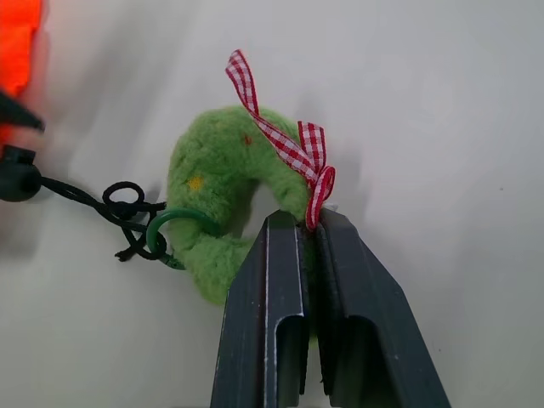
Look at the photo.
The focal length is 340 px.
Input: Estimate the distance from the camera to point (147, 182). Round it.
Output: 5 inches
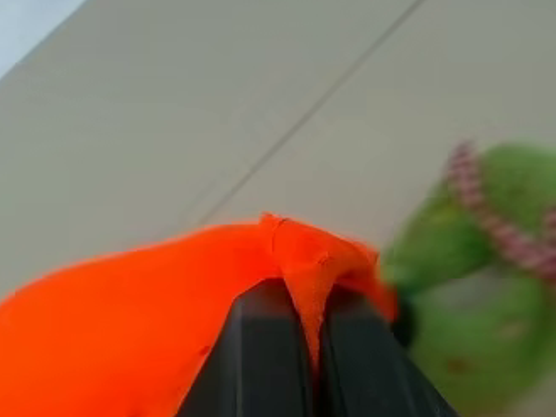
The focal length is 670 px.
Input: Estimate the distance from the camera to point (323, 257). Round it.
Output: 3 inches
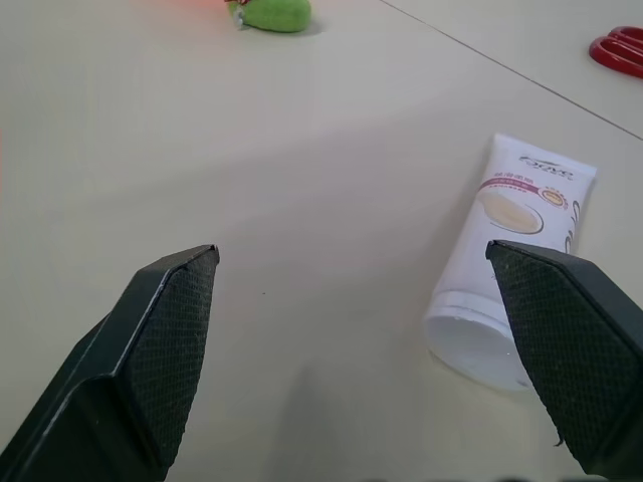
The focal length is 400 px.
Input: Estimate the distance from the camera to point (485, 301). Round it.
Output: 5 inches
